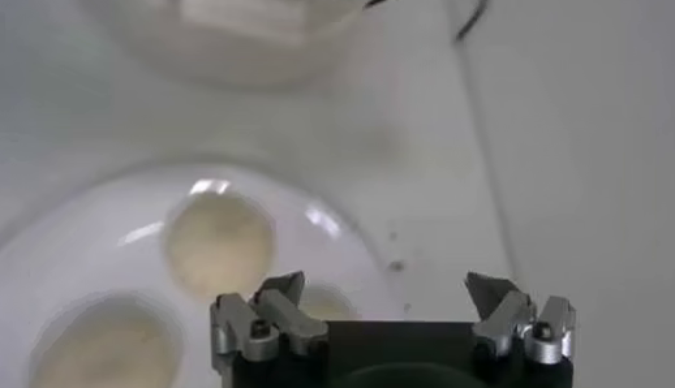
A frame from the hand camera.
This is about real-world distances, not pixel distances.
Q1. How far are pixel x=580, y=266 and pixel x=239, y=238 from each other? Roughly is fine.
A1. 34 cm.

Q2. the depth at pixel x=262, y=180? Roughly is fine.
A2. 36 cm.

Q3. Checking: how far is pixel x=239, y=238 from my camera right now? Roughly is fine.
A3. 35 cm.

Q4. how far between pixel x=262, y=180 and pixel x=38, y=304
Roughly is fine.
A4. 17 cm.

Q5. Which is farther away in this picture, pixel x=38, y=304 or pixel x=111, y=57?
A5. Pixel x=111, y=57.

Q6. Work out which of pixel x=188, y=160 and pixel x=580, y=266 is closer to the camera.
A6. Pixel x=188, y=160.

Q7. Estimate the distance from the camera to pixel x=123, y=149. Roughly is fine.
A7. 34 cm.

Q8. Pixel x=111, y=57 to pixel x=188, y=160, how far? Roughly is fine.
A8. 11 cm.

